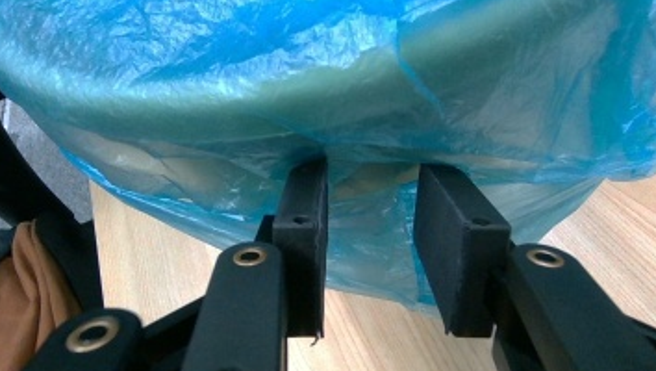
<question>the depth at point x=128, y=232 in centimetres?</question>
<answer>Along the camera's viewing axis, point x=128, y=232 is 31.4 centimetres out.</answer>
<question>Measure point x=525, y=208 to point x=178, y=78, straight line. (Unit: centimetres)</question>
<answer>Measured in 3D, the distance from point x=525, y=208 to point x=178, y=78 is 11.9 centimetres.</answer>
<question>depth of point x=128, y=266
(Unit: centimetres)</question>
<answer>The estimated depth of point x=128, y=266 from the camera is 29.7 centimetres.</answer>
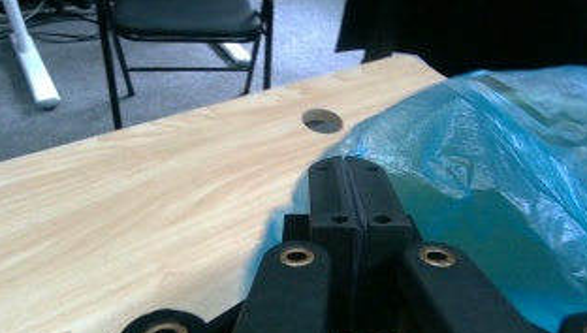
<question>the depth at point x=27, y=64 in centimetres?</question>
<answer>Along the camera's viewing axis, point x=27, y=64 is 151.2 centimetres out.</answer>
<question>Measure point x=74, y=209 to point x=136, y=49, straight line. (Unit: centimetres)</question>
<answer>Measured in 3D, the distance from point x=74, y=209 to point x=136, y=49 is 153.5 centimetres.</answer>
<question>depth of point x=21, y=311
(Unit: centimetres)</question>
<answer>The estimated depth of point x=21, y=311 from the camera is 28.3 centimetres.</answer>
